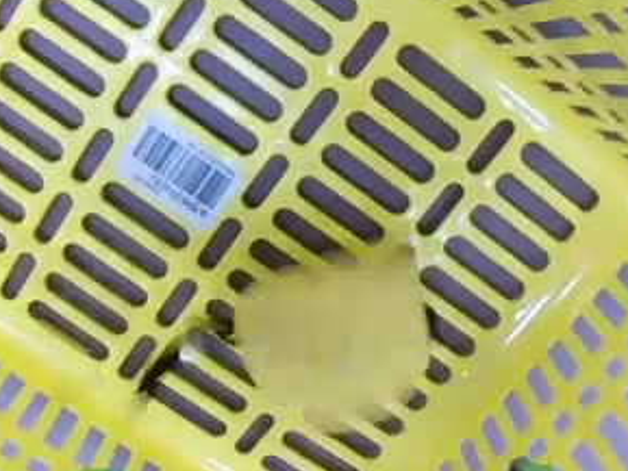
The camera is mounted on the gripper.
As the crow flies, the spot at <581, 113> to the small yellow tape measure at <327, 328> is 106 mm.
As the crow flies, the spot at <218, 255> to the spot at <318, 461> is 92 mm.
As the crow flies, the spot at <140, 248> to the spot at <292, 383> is 74 mm.
As the crow flies, the spot at <463, 419> to the spot at <231, 124> is 137 mm.
Of the spot at <318, 461> and the small yellow tape measure at <327, 328>, the camera is closer to the small yellow tape measure at <327, 328>.
The distance between the camera and the spot at <292, 383> comes out to 249 mm.
Looking through the camera, the spot at <581, 113> is about 240 mm away.
Measured from the camera, the spot at <218, 255> is 275 mm away.
